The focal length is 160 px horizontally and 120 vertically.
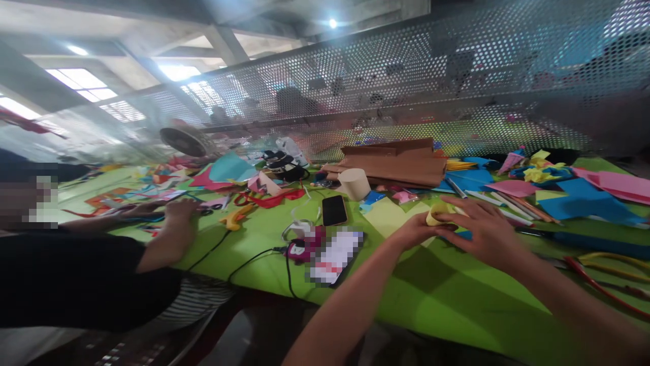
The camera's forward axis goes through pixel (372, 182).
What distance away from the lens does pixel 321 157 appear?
0.84 meters

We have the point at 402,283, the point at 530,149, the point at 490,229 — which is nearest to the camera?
the point at 490,229

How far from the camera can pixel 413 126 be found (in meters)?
0.98

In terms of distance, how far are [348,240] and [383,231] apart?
9.5 centimetres

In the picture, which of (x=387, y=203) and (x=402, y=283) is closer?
(x=402, y=283)

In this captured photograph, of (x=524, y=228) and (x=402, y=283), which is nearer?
(x=402, y=283)

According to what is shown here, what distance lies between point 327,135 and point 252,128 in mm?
509

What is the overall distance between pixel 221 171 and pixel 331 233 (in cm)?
77.7

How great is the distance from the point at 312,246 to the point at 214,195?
0.65 meters

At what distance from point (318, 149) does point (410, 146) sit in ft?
1.84

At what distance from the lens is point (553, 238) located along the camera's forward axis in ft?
1.08

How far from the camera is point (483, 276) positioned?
0.980ft

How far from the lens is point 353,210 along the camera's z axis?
0.49 metres

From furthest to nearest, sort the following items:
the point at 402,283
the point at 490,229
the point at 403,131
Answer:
the point at 403,131 > the point at 402,283 > the point at 490,229

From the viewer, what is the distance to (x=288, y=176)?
729 millimetres

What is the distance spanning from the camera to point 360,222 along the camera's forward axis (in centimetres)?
43.8

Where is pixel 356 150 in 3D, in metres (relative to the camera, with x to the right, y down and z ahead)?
(-0.068, -0.184, 0.693)

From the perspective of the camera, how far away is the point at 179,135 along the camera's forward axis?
2.271ft

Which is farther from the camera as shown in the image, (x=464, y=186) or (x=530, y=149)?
(x=530, y=149)

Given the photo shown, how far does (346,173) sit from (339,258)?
11.80 inches

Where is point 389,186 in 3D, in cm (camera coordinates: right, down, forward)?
(5.6, 1.6, 53.5)

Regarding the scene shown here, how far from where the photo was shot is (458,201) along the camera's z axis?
0.28 metres

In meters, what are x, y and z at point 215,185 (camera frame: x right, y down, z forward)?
(-0.701, 0.019, 0.718)
